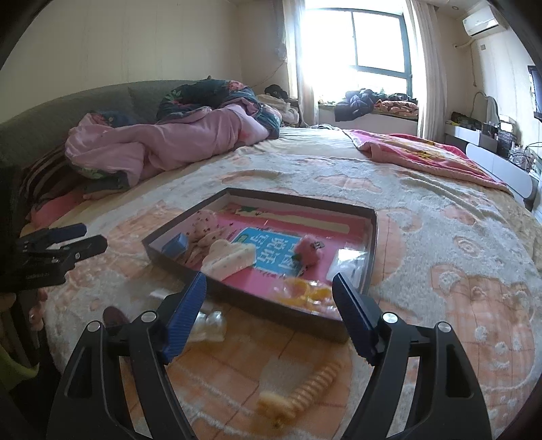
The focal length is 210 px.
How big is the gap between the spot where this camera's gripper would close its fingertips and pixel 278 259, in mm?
147

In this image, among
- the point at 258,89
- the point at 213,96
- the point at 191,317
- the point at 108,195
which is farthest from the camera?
the point at 258,89

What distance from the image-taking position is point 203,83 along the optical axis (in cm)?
107.8

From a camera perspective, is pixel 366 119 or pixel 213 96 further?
pixel 366 119

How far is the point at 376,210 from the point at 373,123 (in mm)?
2479

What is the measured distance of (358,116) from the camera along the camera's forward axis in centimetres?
224.7

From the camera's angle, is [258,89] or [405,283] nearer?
[405,283]

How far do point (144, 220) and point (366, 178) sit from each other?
571 millimetres

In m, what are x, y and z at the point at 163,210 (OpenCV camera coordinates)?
(-0.248, -0.029, 0.447)

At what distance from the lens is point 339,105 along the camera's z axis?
7.558 feet

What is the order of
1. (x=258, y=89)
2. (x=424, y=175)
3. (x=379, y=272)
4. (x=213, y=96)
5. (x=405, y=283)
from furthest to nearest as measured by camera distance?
(x=258, y=89) → (x=213, y=96) → (x=424, y=175) → (x=379, y=272) → (x=405, y=283)

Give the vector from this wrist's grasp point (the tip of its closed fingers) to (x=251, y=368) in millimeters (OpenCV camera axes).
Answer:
(-16, 89, 18)

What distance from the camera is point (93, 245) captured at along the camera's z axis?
5.54 inches

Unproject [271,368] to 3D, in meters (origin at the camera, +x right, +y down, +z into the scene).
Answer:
(0.003, 0.125, 0.146)

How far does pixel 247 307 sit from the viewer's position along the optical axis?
19.6 cm

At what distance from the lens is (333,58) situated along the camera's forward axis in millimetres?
2323

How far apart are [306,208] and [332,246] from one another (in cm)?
10.1

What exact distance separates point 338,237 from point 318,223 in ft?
0.157

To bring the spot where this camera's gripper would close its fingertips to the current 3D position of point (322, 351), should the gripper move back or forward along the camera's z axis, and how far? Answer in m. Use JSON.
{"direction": "forward", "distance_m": 0.028}

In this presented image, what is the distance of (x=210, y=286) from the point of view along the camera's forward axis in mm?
210

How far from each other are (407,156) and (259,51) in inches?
106.34

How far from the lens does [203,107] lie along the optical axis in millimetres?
772

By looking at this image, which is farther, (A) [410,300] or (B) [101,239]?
(A) [410,300]

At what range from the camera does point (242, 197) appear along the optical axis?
1.396 ft

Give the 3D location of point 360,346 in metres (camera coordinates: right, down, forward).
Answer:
(0.039, 0.052, 0.071)

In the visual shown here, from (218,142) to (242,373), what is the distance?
849mm

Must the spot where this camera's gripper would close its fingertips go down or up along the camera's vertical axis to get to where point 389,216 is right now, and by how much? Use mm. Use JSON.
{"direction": "up", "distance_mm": 49}
